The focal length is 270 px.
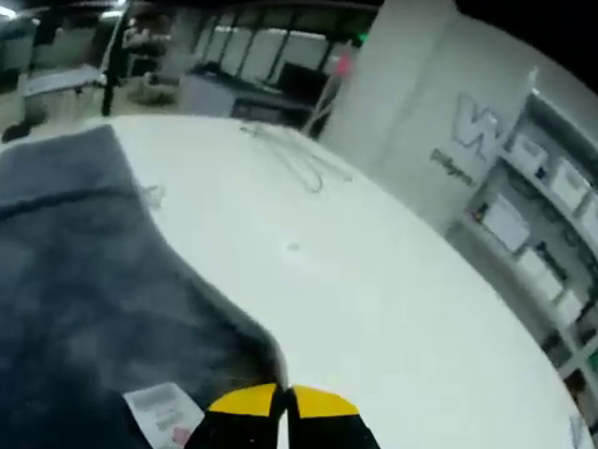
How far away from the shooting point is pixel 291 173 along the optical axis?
0.671 metres

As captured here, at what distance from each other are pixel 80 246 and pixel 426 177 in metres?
2.613

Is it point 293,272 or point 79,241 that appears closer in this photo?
point 79,241

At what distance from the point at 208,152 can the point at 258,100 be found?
6.304 ft

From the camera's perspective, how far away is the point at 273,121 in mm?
2507

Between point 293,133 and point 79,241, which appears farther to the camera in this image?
point 293,133

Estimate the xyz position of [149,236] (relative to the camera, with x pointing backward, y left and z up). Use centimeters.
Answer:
(-30.4, 19.1, -1.0)

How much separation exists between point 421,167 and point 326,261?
7.645 feet

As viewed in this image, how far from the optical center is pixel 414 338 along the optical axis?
34.3 centimetres

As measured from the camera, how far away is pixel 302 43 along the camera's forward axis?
11.721 ft

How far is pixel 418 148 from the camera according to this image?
2324mm

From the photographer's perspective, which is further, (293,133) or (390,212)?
(293,133)

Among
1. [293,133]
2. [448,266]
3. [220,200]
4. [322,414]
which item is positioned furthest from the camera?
[293,133]

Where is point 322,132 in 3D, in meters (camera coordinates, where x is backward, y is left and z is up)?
(-2.804, -0.273, 1.020)

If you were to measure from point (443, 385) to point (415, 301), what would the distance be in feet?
0.541

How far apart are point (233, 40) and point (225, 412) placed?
19.889 ft

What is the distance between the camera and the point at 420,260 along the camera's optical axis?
0.569 metres

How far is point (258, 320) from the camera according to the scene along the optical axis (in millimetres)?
269

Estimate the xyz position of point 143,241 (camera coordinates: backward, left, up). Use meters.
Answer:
(-0.293, 0.194, -0.016)

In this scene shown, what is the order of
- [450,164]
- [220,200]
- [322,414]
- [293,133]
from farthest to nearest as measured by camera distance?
[450,164]
[293,133]
[220,200]
[322,414]

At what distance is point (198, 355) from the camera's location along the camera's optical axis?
206 millimetres

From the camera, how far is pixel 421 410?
0.781 ft

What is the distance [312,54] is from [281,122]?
6.215ft
